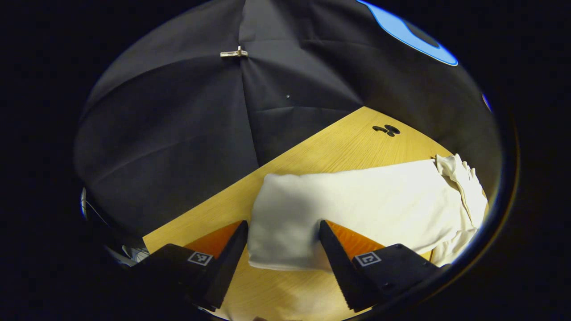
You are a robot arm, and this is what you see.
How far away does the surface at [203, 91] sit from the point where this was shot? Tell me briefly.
The surface at [203, 91] sits 370 mm from the camera.
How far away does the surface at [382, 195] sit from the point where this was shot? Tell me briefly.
The surface at [382, 195] sits 169 mm from the camera.
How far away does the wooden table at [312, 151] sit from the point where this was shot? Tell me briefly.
The wooden table at [312, 151] sits 256 mm from the camera.
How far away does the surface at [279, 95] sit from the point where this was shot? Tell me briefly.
The surface at [279, 95] sits 488 mm from the camera.
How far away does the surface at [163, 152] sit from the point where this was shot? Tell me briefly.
The surface at [163, 152] sits 391 mm from the camera.
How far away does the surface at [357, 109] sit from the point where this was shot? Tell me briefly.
The surface at [357, 109] sits 490 mm from the camera.
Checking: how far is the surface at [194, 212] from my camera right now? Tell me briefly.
Seen from the camera, the surface at [194, 212] lies at a depth of 156 mm.
